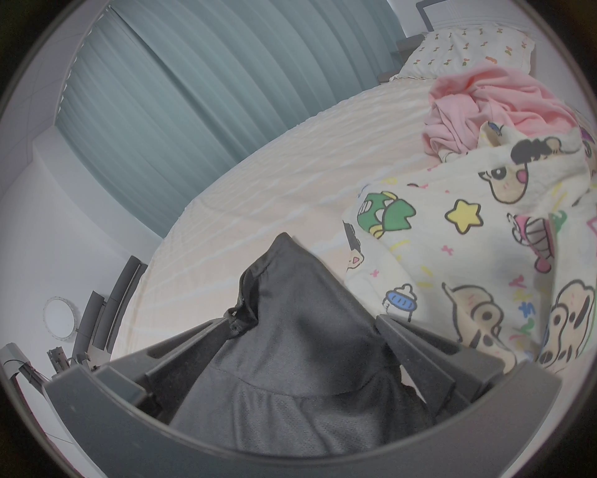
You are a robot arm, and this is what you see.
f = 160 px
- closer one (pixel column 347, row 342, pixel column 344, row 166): pixel column 347, row 342
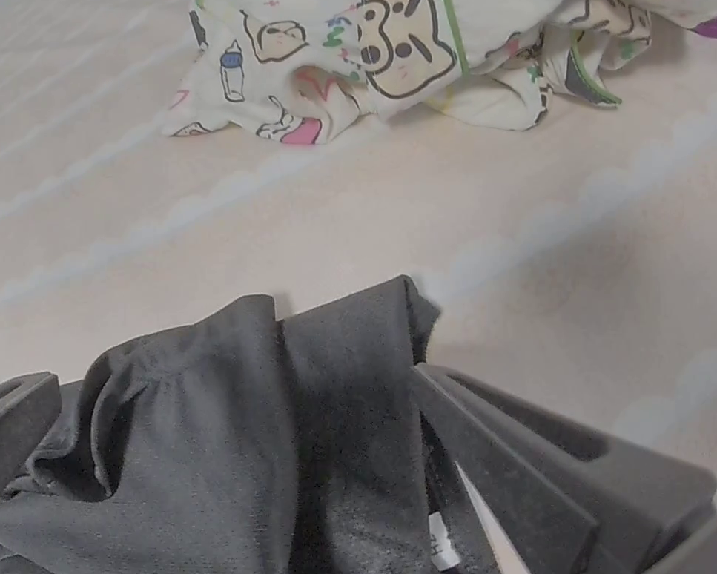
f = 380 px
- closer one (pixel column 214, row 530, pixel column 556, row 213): pixel column 214, row 530
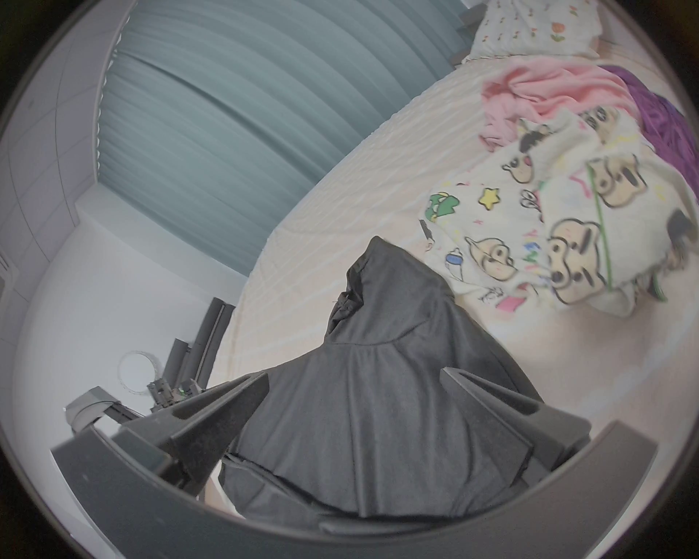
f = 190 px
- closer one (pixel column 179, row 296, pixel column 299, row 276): pixel column 299, row 276
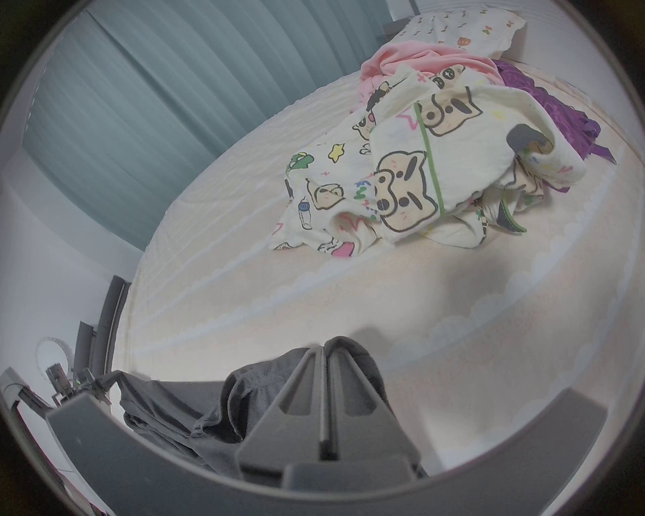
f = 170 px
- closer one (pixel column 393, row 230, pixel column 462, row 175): pixel column 462, row 175
